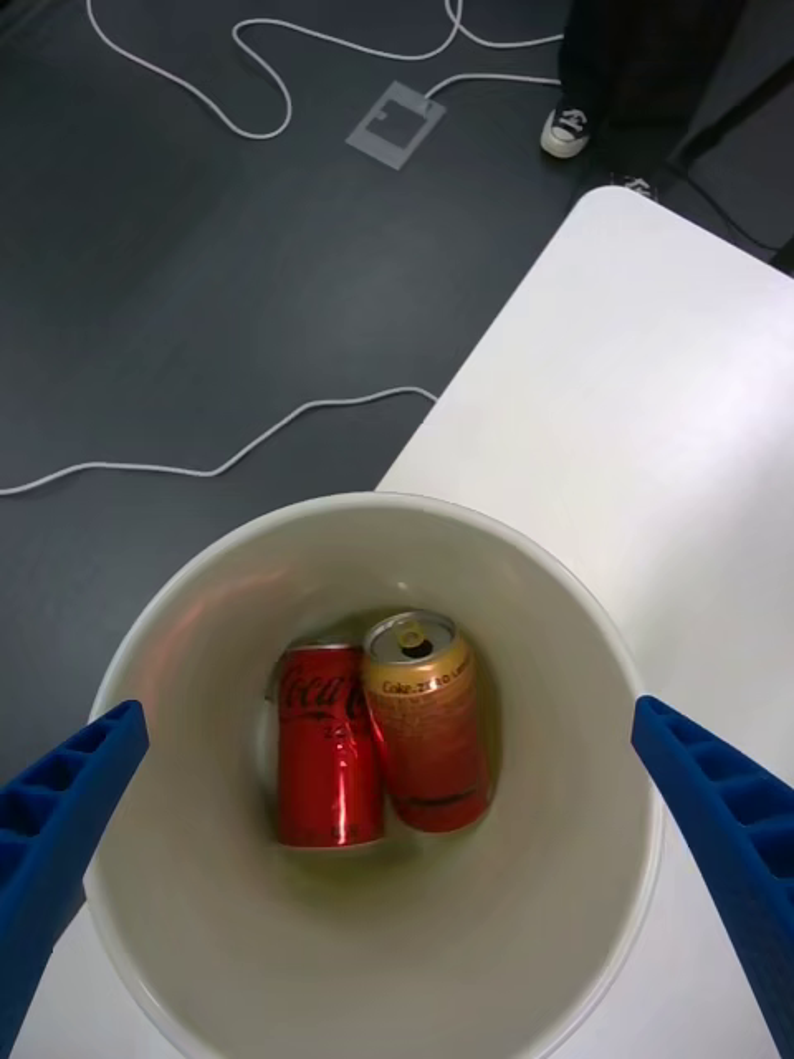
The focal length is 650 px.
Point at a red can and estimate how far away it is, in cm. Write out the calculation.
Pixel: (328, 765)
Endpoints: (330, 642), (330, 848)
Apparent span = 848 - 642 = 206 px
Actual span: about 11.8 cm
Distance from the camera = focal length * actual span / apparent span = 650 * 11.8 / 206 = 37.2 cm
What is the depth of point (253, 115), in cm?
159.5
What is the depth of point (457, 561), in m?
0.30
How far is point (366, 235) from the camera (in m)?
1.51
